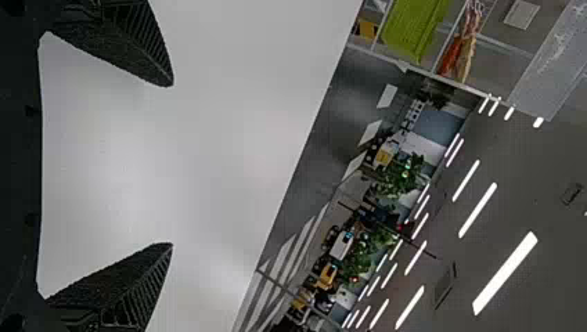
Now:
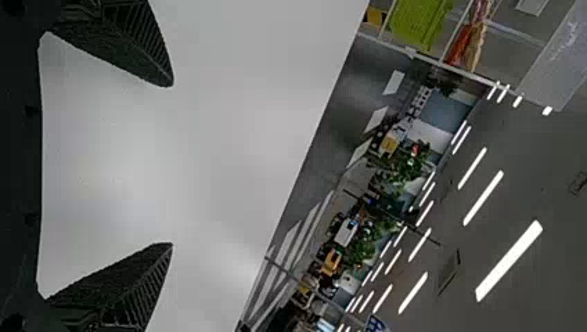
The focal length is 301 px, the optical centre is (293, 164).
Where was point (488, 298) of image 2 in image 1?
[485, 311]
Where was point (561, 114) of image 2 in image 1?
[551, 125]
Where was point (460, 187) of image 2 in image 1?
[454, 199]
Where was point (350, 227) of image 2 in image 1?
[346, 240]
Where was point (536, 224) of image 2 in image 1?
[531, 236]
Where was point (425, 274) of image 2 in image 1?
[422, 288]
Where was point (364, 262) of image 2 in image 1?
[361, 276]
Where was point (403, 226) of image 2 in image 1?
[399, 239]
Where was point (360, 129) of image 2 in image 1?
[355, 142]
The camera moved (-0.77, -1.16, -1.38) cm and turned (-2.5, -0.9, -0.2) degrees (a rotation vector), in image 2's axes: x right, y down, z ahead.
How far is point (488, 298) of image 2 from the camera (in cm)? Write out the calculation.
In image 1: (485, 311)
Lens distortion: small
Without the rotation = (485, 311) rotated by (2.5, 0.9, 0.2) degrees = (487, 297)
Shift in x = 487 - 488 = -1 px, too small to triangulate
Depth ≈ 363.6 cm
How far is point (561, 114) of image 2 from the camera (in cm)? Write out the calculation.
In image 1: (551, 125)
Lens distortion: small
Without the rotation = (551, 125) rotated by (2.5, 0.9, 0.2) degrees = (561, 112)
Shift in y = 112 - 114 = -2 px, too small to triangulate
Depth ≈ 448.1 cm
